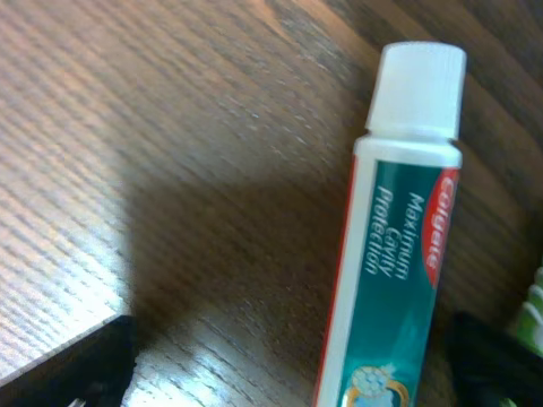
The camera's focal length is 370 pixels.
**Question:** What is the distance between the point at (269, 183) and the point at (397, 174), measured point to point?
(A) 4.8 centimetres
(B) 3.4 centimetres
**Answer:** B

**Question:** What distance is the point at (269, 183) from the camera at?
(A) 2.2 centimetres
(B) 9.3 centimetres
(C) 4.6 centimetres
(D) 18.9 centimetres
**Answer:** B

**Question:** Let me know the depth of the point at (200, 65).
(A) 9.0 centimetres
(B) 4.3 centimetres
(C) 6.2 centimetres
**Answer:** A

**Question:** Tell me how far into the scene the point at (397, 174) sits, measured from the camera.
(A) 7.0 centimetres
(B) 11.5 centimetres
**Answer:** A

